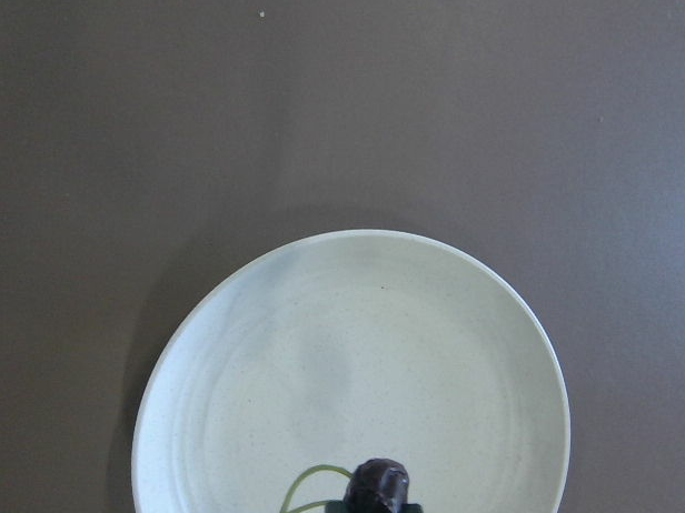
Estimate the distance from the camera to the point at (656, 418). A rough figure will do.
Roughly 29cm.
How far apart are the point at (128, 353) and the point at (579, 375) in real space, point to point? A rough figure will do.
Approximately 23cm.
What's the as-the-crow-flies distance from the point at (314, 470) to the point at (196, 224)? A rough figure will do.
They're about 13cm apart.
